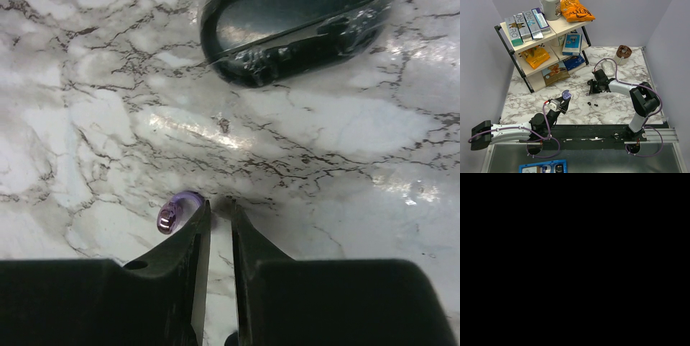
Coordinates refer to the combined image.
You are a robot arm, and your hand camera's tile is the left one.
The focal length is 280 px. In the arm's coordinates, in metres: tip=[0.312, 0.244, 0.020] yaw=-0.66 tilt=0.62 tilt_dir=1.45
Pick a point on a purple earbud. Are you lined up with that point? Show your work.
Purple earbud: at (174, 212)
Spot straight below the gripper: (224, 207)
Gap right in the image ≈ -0.027 m
Gap up in the image ≈ -0.003 m
Image right, in the arm's axes = (cos(yaw), sin(yaw)) = (cos(-0.66), sin(-0.66)) = (0.790, -0.613)
Image up, in the arm's axes = (-sin(yaw), cos(yaw)) = (0.613, 0.790)
Move = gap right × image right + gap up × image up = -0.027 × (0.790, -0.613) + (-0.003) × (0.613, 0.790) = (-0.023, 0.014) m
Goal = tip + move = (0.312, 0.244) + (-0.023, 0.014) = (0.289, 0.258) m
Length of the move = √((-0.023)² + 0.014²) = 0.027 m
Lined up (within 0.02 m)? 0.027 ≥ 0.02, so no
